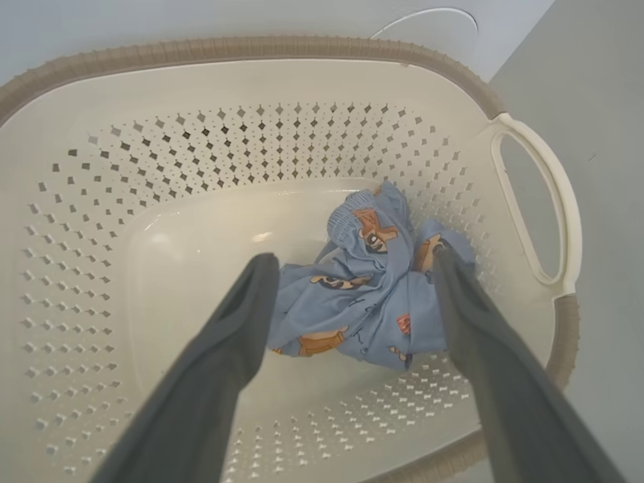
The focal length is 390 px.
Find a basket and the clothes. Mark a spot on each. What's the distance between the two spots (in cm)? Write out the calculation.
Basket: pixel (97, 233), depth ~ 25.0 cm
Clothes: pixel (360, 297), depth ~ 25.4 cm
Offset in the image plane ~ 17.5 cm
Depth offset = 25.4 - 25.0 = 0.4 cm
Total distance = sqrt(offset in the image plane**2 + depth offset**2) = sqrt(17.5**2 + 0.4**2) = 17.5 cm
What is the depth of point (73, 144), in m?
0.211
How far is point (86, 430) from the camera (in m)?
0.195
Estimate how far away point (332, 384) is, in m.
0.286
